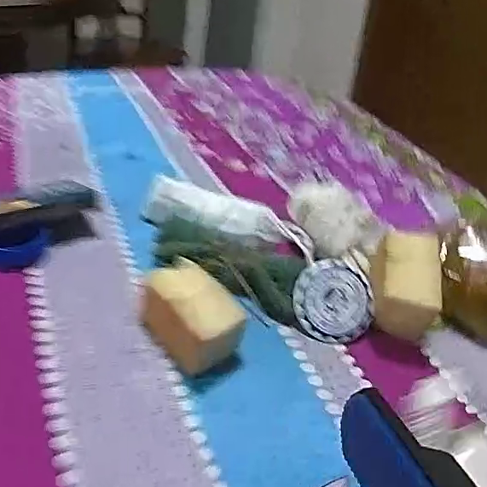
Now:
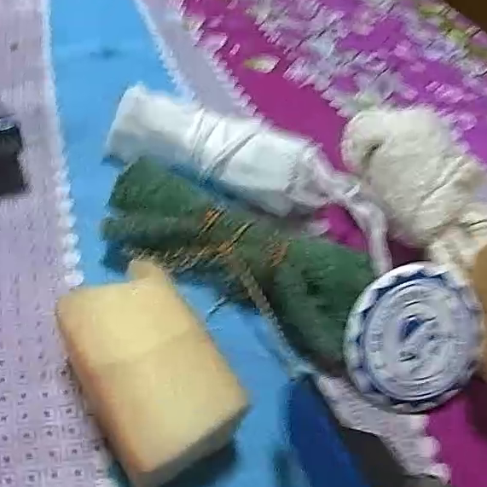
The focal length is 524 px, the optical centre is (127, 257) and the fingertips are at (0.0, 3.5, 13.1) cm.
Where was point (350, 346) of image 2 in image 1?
[297, 305]
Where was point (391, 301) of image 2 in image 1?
[318, 280]
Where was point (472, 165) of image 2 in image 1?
[367, 214]
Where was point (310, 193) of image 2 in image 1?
[270, 234]
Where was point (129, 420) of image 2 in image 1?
[187, 320]
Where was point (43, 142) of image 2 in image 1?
[100, 209]
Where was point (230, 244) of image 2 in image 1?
[228, 257]
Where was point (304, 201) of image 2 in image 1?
[267, 239]
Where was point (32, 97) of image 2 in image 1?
[86, 181]
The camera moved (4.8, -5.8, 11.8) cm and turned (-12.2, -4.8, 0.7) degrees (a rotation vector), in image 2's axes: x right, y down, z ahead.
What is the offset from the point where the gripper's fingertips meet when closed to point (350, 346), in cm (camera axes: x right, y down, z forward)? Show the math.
Match in image 1: (297, 305)
Lens distortion: noticeable, but triangulation still works here
With the camera's turn undone = (297, 305) rotated by (12.2, 4.8, -0.7) degrees = (348, 190)
Shift in y = 190 − 346 = -156 px
Pixels from centre = 190 − 257 = -67 px
Depth = (focal length × move down − pixels from centre × move ahead) / shift = (524 × (-5.8) − (-67) × 11.8) / (-156) = (-3039.2 − (-790.6)) / (-156) = -2248.6 / (-156) = 14.4 cm
Right of the camera ≈ 6.6 cm
Down from the camera ≈ 2.6 cm
From the fingertips = (right, down, depth) − fingertips = (6.6, 2.6, 14.4) − (0.0, 3.5, 13.1) = (6.6, -0.9, 1.3) cm
Would the fingertips close on that exact spot? no
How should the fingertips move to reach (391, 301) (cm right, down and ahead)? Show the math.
Match in image 1: (318, 280)
Lens distortion: noticeable, but triangulation still works here
With the camera's turn undone = (318, 280) rotated by (12.2, 4.8, -0.7) degrees = (372, 164)
Shift in y = 164 − 301 = -137 px
Pixels from centre = 164 − 257 = -93 px
Depth = (focal length × move down − pixels from centre × move ahead) / shift = (524 × (-5.8) − (-93) × 11.8) / (-137) = (-3039.2 − (-1097.4)) / (-137) = -1941.8 / (-137) = 14.2 cm
Right of the camera ≈ 7.9 cm
Down from the camera ≈ 1.3 cm
From the fingertips = (right, down, depth) − fingertips = (7.9, 1.3, 14.2) − (0.0, 3.5, 13.1) = (7.9, -2.2, 1.1) cm
Would the fingertips close on that exact spot? no
